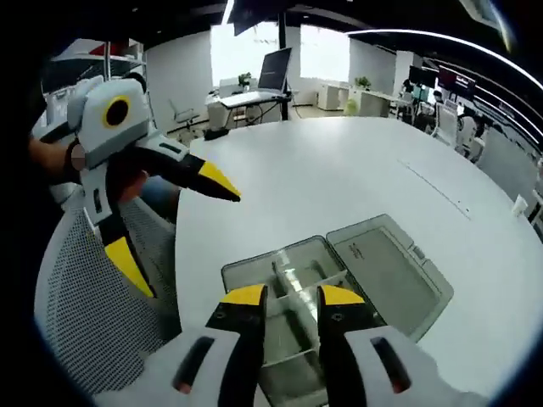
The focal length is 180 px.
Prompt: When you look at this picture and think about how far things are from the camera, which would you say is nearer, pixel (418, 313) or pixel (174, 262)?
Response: Pixel (418, 313)

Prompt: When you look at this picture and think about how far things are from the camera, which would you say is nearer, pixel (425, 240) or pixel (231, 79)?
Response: Pixel (425, 240)

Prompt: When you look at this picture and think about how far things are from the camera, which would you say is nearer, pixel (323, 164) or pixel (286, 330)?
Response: Pixel (286, 330)

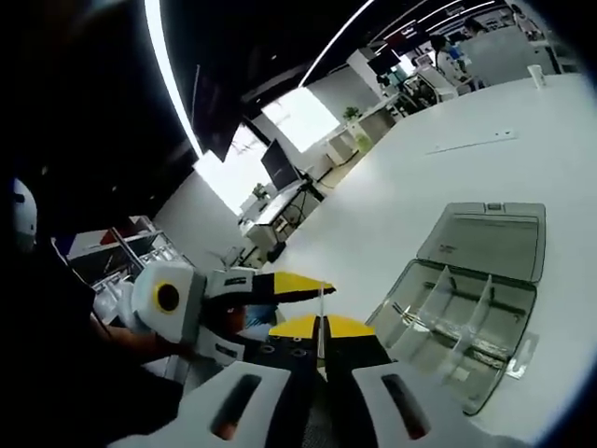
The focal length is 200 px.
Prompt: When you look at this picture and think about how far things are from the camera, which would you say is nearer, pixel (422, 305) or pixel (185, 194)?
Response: Pixel (422, 305)

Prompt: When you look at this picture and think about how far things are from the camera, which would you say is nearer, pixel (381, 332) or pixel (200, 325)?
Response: Pixel (200, 325)

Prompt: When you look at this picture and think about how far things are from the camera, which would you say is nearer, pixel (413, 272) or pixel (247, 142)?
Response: Pixel (413, 272)

